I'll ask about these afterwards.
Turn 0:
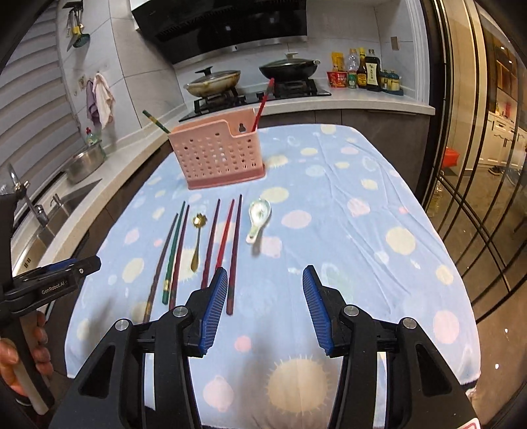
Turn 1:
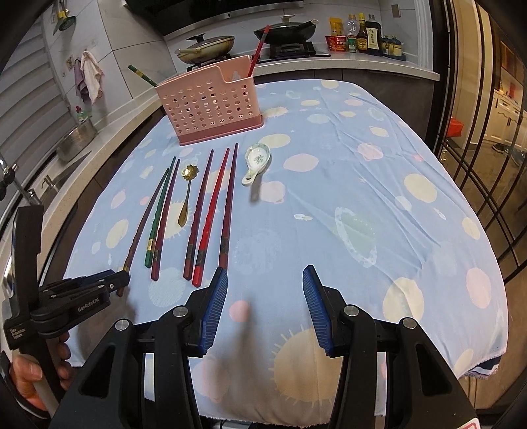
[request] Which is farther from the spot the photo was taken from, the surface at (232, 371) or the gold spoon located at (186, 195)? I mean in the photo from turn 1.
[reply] the gold spoon located at (186, 195)
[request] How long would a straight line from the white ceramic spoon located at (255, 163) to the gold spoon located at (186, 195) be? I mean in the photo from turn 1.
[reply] 4.3 in
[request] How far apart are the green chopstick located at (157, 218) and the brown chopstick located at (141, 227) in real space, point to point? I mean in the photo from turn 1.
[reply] 1.1 in
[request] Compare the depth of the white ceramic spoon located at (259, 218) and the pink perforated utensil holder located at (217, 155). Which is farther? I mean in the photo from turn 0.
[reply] the pink perforated utensil holder
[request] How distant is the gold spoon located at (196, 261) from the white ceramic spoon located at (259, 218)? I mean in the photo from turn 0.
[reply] 4.9 in
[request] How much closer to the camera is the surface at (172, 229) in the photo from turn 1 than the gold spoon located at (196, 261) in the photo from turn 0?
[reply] 2.3 in
